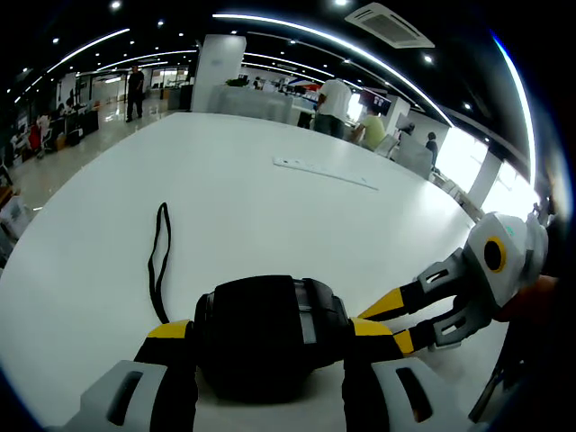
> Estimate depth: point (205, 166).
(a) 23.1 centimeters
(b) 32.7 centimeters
b
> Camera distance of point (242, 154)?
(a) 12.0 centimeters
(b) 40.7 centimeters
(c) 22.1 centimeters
b
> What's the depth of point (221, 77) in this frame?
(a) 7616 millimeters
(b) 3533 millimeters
b
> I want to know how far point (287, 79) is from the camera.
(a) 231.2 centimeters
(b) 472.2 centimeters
b
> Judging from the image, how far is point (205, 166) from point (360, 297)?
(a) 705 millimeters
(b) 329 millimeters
b
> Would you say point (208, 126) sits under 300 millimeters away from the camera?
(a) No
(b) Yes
a
